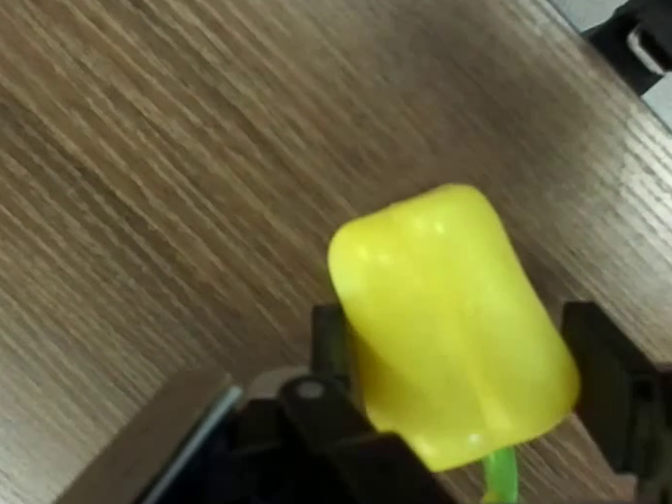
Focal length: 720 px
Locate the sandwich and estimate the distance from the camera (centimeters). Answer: not visible
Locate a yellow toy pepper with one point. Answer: 450,327
